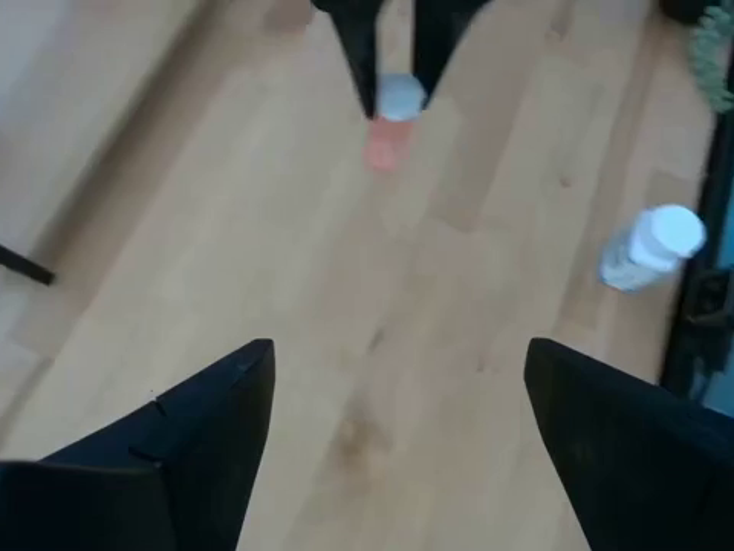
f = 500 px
Input: In standard pixel coordinates, does the white bottle near (x=646, y=253) have a smaller x-coordinate than the white cap near (x=401, y=89)?
Output: No.
Input: Which side of the white bottle near (x=646, y=253), right or left in the image, would need padding to protect it from a sideways knock against the white cap near (x=401, y=89)?
Output: Left.
Input: Making a collage where they overlap and the real depth order is kept, which of the white cap near (x=401, y=89) or the white bottle near (x=646, y=253) goes behind?
Output: The white bottle.
Input: Suppose you skip the white bottle near (x=646, y=253) except when it is farther from the camera than the white cap near (x=401, y=89). Do you skip the white bottle near (x=646, y=253)?
Output: No.
